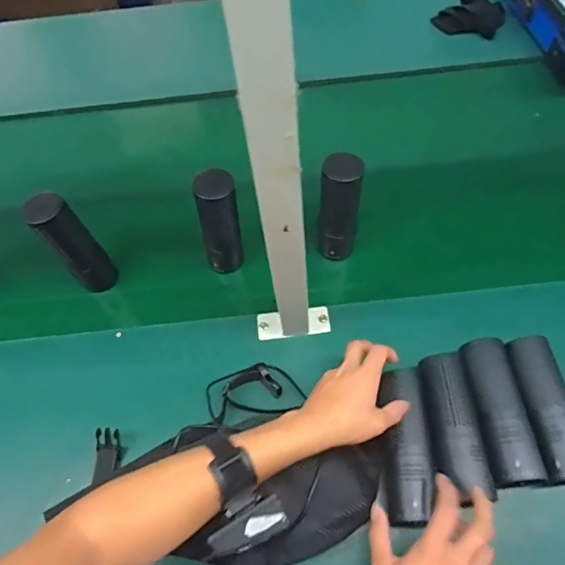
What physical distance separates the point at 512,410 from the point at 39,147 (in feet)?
3.277

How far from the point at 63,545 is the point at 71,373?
0.368m

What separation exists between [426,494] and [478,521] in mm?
61

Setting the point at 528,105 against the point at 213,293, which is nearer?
the point at 213,293

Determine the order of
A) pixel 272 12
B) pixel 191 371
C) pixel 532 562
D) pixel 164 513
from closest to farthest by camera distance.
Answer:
pixel 272 12 → pixel 164 513 → pixel 532 562 → pixel 191 371

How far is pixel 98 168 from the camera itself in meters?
1.065

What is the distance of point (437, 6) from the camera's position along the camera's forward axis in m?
1.013

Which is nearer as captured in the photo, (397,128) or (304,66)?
(397,128)

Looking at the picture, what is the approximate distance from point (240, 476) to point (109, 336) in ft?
1.126

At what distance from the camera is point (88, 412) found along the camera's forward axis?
633 millimetres

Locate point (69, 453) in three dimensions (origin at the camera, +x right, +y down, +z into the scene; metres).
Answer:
(-0.287, 0.231, 0.622)

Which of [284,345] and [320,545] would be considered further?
[284,345]

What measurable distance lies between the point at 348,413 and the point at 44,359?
0.458 m

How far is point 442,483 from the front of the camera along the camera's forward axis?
0.454 metres

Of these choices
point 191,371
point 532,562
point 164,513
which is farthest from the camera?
point 191,371

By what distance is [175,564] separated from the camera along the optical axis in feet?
1.715

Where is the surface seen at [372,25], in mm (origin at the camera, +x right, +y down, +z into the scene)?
(207, -592, 1060)

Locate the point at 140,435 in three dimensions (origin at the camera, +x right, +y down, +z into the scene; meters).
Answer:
(-0.177, 0.192, 0.576)

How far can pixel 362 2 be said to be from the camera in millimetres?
1079

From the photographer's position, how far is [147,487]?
14.75 inches

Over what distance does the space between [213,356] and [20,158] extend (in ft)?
2.326

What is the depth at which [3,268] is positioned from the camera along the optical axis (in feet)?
2.427

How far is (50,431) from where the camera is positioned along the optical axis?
0.633 metres
